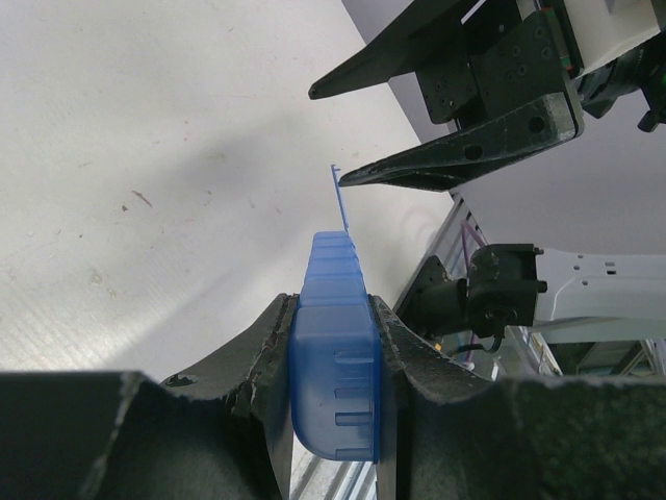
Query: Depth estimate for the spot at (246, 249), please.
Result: 344 millimetres.
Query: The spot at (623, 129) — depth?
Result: 581 millimetres.
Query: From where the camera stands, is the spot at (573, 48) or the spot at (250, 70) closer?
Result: The spot at (573, 48).
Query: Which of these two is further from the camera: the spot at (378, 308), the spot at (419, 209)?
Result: The spot at (419, 209).
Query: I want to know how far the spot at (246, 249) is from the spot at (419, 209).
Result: 328 millimetres.
